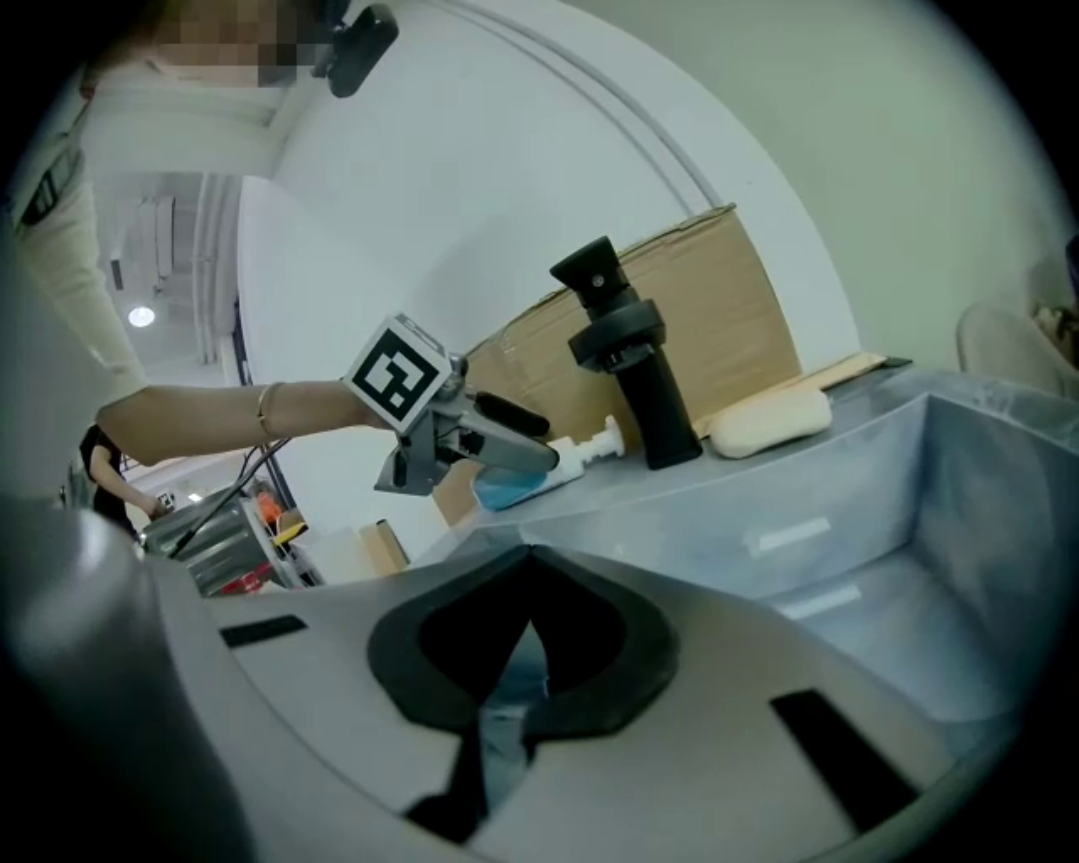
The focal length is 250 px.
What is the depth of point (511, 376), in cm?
32.9
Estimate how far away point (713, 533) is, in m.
0.155
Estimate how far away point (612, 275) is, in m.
0.172
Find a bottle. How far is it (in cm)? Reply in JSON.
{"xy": [496, 486], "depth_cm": 26.0}
